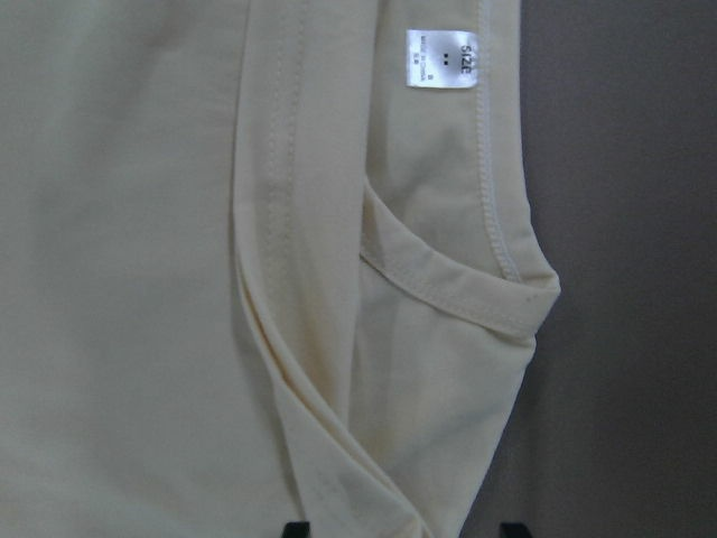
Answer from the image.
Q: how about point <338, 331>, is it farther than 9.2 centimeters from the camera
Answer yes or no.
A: Yes
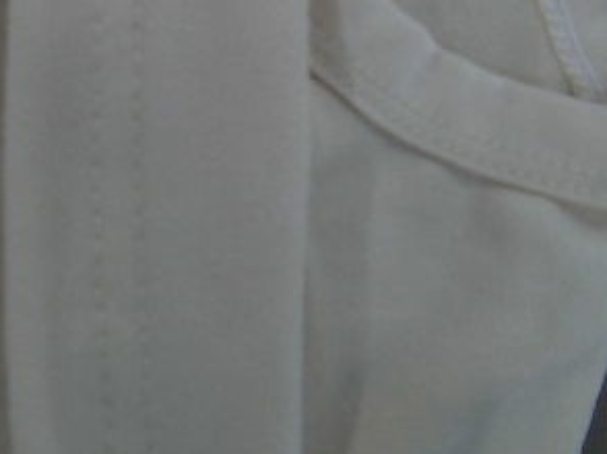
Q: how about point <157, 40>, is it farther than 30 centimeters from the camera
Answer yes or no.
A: No
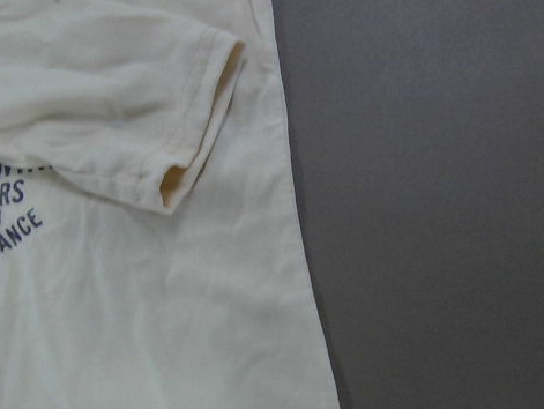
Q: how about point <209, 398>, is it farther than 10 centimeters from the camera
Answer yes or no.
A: Yes
